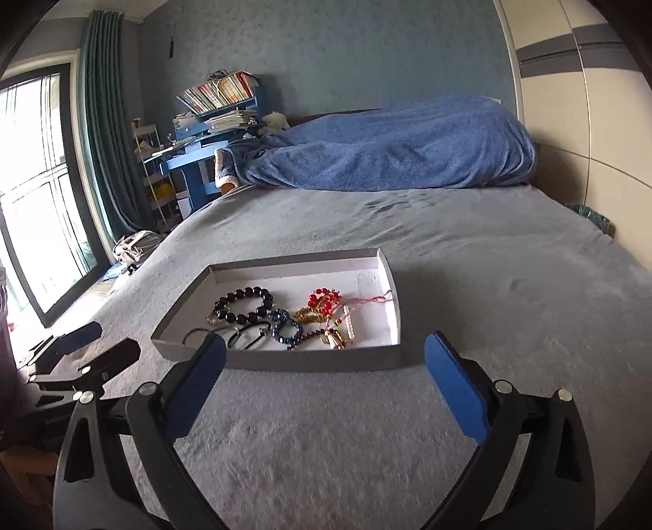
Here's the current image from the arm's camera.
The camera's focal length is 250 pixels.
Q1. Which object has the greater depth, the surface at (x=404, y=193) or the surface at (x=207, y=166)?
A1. The surface at (x=207, y=166).

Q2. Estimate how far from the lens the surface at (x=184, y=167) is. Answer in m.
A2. About 1.564m.

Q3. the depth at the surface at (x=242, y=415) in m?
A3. About 0.199m.

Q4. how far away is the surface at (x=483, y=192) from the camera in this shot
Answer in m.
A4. About 0.714m.

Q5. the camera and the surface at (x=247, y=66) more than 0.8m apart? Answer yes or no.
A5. Yes.

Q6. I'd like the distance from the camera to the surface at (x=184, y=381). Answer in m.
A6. About 0.072m.

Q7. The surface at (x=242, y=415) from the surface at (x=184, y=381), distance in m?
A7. About 0.163m.

